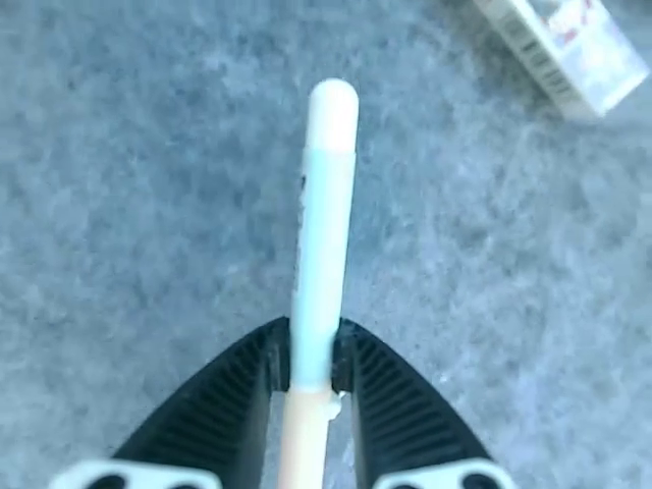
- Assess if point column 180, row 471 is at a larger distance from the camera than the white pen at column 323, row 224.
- no
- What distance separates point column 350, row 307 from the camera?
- 5.6 inches
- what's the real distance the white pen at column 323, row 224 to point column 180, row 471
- 2.3 inches
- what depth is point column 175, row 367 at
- 5.9 inches
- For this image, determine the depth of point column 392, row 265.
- 5.5 inches
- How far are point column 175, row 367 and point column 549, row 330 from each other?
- 4.7 inches
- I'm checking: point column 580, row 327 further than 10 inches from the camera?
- no
